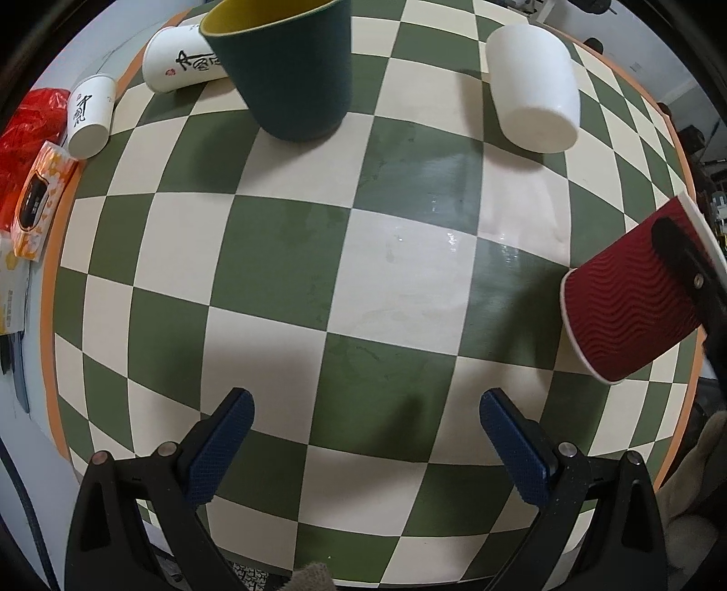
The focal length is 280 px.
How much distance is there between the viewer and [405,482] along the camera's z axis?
0.162 m

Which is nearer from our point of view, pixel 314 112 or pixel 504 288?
pixel 314 112

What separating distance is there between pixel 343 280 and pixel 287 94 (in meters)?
0.110

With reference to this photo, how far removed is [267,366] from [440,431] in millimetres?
116

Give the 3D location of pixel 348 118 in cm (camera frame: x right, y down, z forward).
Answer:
(-1.2, -13.1, 16.1)

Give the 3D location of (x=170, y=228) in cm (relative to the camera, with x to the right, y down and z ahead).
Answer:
(-14.1, -5.8, 16.0)

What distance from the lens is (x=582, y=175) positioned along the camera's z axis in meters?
0.163

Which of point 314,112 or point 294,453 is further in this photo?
point 294,453

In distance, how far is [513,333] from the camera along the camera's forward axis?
0.163 m

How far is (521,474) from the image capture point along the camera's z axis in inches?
2.72

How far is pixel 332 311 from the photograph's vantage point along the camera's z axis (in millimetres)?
161

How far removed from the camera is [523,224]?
162 millimetres

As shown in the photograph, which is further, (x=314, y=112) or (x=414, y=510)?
(x=414, y=510)

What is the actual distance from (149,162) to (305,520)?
31.5cm

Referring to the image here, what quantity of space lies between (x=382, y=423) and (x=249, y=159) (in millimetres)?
195

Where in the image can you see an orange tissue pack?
(39, 200)

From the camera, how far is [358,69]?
0.160 m

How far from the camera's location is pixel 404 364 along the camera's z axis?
0.531ft
